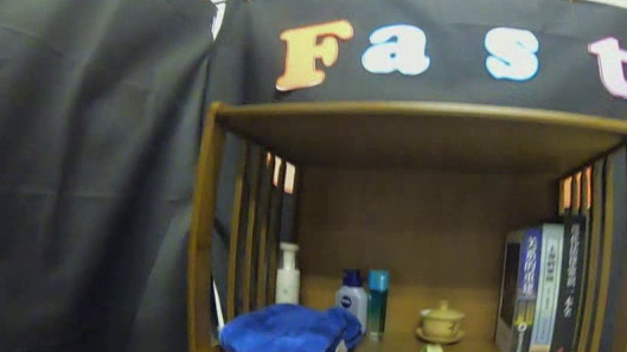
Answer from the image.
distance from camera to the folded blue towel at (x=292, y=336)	512 mm
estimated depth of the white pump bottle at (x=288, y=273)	742 mm
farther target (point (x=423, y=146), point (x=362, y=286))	Point (x=362, y=286)
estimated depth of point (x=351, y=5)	1566 mm
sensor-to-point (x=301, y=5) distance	1658 mm
